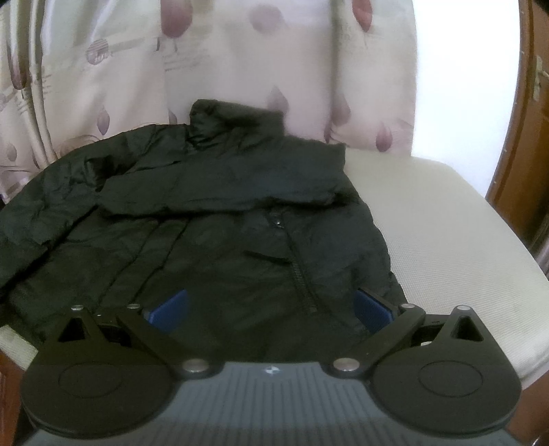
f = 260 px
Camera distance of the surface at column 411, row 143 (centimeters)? Roughly 62.6 centimeters.
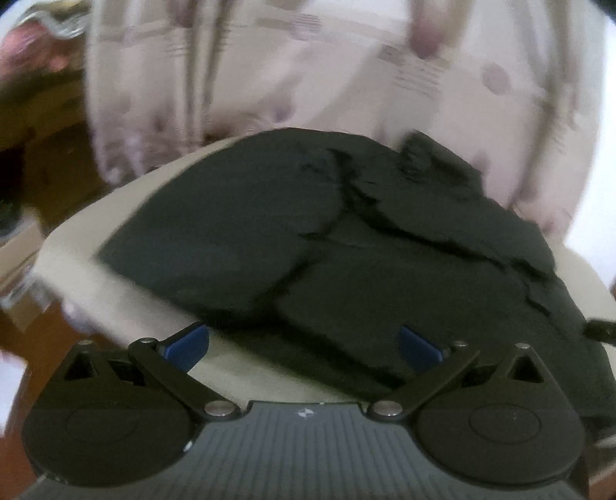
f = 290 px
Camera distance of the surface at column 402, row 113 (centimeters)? Roughly 56.6 centimeters.
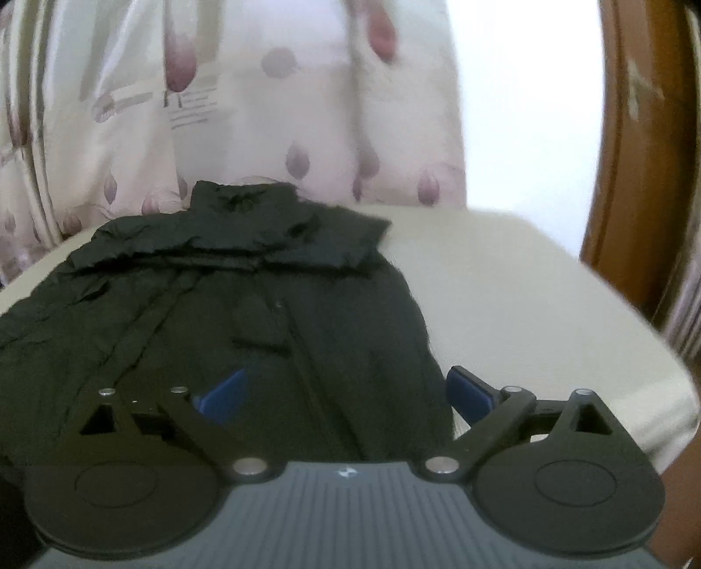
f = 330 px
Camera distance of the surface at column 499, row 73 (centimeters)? Roughly 54.6 centimeters.
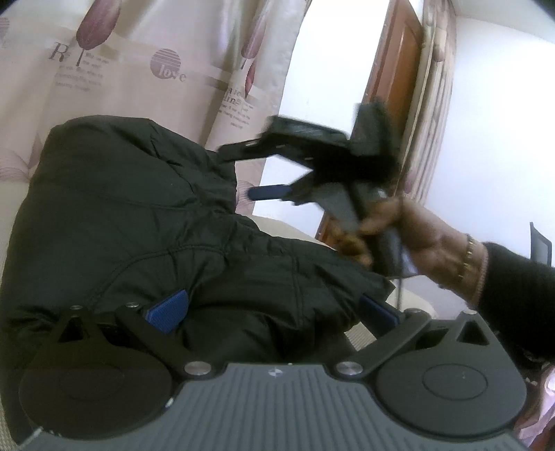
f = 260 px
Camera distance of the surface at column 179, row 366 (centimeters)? Roughly 6.1 centimeters.
